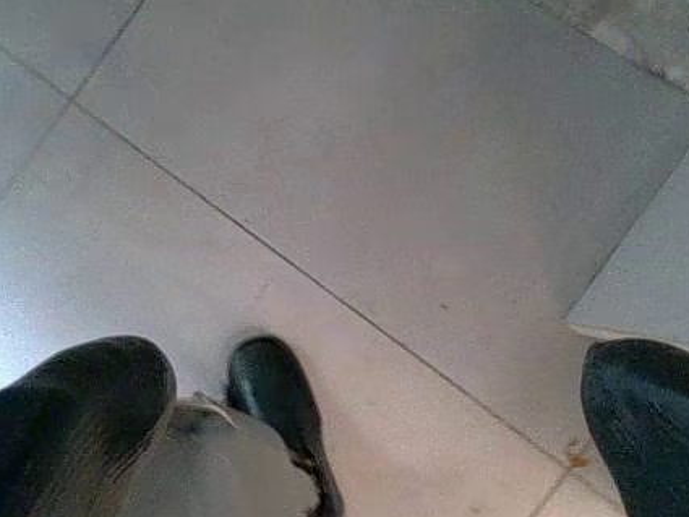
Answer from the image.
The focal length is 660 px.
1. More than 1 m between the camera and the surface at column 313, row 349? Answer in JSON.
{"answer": false}
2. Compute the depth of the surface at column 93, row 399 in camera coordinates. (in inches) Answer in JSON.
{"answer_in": 3.0}
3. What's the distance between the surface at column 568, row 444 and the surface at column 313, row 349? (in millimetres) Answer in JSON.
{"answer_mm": 258}
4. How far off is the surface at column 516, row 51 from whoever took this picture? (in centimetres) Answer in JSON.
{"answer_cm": 63.7}
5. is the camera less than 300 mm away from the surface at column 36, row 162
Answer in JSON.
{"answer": false}
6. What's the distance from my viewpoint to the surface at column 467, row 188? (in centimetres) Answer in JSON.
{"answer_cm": 62.9}
